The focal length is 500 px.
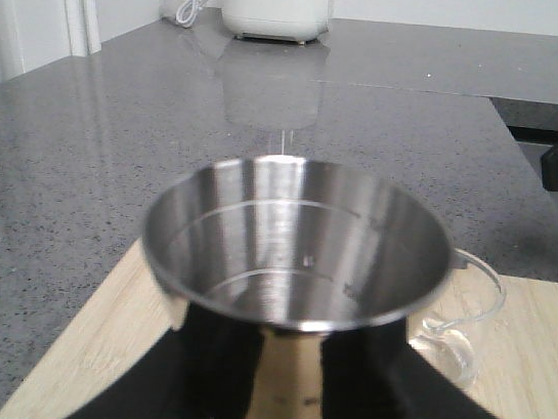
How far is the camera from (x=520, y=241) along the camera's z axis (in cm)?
37.6

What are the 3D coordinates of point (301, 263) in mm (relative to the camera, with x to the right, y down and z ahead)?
(5, 11, 103)

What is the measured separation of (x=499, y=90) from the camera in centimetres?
72.8

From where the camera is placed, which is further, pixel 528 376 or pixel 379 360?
pixel 528 376

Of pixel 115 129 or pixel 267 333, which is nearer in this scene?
pixel 267 333

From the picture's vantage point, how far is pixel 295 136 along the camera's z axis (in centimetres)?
53.4

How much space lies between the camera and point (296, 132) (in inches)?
21.48

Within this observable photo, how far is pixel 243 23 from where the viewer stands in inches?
35.73

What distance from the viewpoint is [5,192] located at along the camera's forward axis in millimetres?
397

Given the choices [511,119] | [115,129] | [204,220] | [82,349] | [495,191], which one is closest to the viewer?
[204,220]

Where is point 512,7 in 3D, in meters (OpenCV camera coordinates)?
(0.528, -0.456, 1.127)

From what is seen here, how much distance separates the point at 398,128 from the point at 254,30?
1.467 feet

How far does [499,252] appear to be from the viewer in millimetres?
363

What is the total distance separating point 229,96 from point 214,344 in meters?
0.59

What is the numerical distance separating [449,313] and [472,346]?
24mm

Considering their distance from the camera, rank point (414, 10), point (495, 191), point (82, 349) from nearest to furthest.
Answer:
point (82, 349), point (495, 191), point (414, 10)

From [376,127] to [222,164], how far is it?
0.50m

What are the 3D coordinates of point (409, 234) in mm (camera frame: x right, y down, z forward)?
(23, 4, 90)

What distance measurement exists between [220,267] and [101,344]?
17.0cm

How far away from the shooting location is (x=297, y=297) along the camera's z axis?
103 millimetres

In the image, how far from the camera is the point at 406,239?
0.09 m

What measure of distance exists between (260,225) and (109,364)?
0.17 m

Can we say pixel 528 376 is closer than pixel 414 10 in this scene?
Yes
